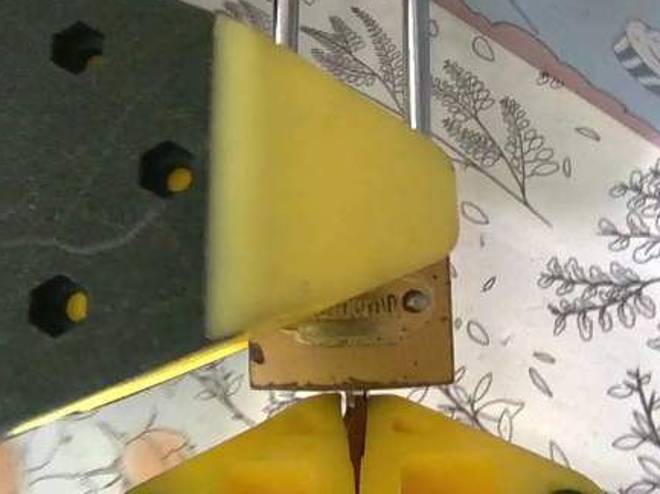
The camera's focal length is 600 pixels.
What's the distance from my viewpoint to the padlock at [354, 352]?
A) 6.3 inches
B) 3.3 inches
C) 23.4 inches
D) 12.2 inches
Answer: B) 3.3 inches
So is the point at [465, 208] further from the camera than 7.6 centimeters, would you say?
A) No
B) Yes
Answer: B) Yes
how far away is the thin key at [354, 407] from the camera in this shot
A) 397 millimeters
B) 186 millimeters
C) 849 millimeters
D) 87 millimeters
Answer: D) 87 millimeters
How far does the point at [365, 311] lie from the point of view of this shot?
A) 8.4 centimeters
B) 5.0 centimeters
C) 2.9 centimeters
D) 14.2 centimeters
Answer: A) 8.4 centimeters
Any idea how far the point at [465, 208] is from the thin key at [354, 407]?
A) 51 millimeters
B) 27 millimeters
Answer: A) 51 millimeters
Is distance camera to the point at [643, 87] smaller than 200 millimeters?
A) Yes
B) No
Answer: A) Yes
